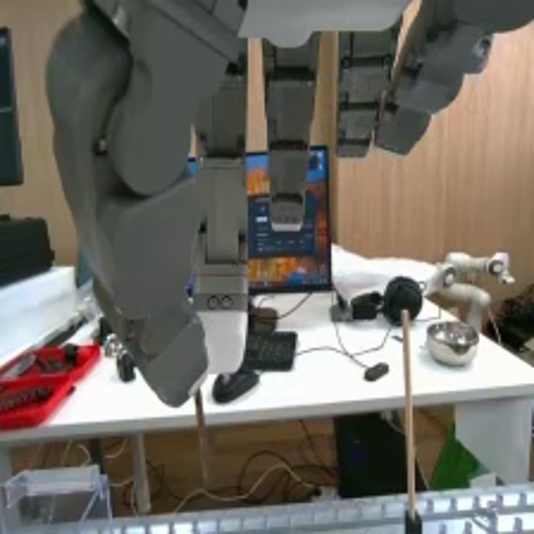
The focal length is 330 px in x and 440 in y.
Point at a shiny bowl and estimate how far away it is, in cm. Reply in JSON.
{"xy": [454, 344], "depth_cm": 72.0}
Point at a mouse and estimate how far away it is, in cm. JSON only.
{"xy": [227, 387], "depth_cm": 65.7}
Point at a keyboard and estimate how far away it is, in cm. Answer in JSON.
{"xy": [275, 351], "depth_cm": 80.9}
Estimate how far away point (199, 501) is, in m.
1.439
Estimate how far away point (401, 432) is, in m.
0.986
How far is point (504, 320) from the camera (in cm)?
267.1
